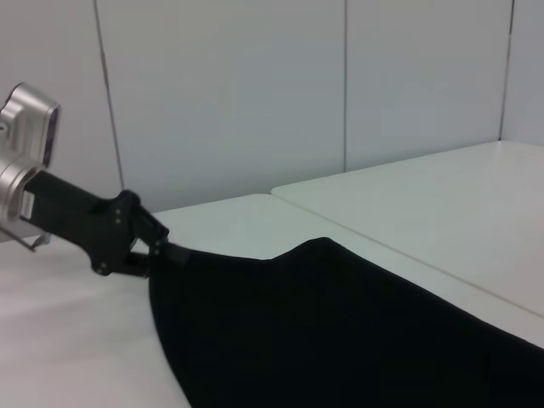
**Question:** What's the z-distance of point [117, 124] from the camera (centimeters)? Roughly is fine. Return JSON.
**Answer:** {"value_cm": 76}

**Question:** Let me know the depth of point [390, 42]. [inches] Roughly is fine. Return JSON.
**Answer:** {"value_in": 36}

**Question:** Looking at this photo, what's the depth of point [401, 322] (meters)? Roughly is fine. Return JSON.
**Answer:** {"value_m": 0.43}

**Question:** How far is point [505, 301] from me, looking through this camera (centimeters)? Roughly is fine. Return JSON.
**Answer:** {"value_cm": 46}

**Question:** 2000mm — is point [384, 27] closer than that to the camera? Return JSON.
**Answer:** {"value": true}

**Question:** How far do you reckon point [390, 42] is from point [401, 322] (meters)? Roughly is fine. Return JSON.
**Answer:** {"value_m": 0.62}

